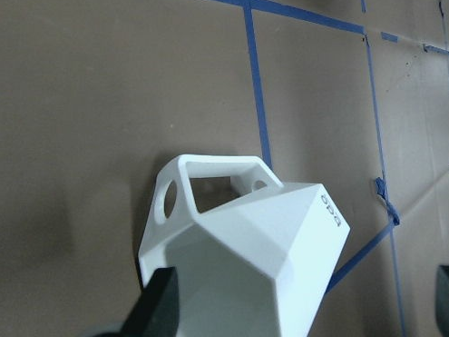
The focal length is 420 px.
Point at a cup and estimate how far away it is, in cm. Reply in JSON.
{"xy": [247, 260], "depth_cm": 17.9}
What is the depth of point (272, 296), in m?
0.174
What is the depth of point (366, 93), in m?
0.492
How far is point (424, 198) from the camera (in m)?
0.655
